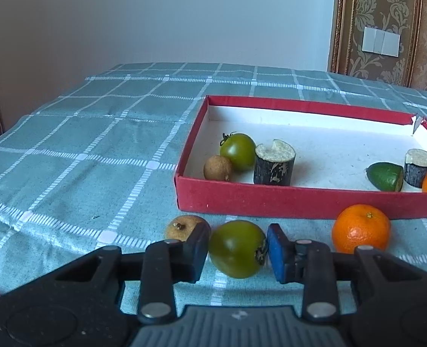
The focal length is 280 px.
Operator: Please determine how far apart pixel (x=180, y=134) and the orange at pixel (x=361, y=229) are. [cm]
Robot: Roughly 24.0 cm
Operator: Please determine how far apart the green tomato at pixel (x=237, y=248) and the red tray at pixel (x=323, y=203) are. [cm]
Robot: Roughly 8.3 cm
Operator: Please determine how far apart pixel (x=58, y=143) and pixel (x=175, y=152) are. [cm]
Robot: Roughly 15.8 cm
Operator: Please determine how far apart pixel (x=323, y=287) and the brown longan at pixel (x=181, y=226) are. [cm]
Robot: Roughly 11.9 cm
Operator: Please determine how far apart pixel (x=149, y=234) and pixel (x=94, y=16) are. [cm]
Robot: Roughly 82.5 cm
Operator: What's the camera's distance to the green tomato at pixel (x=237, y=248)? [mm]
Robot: Roughly 155 mm
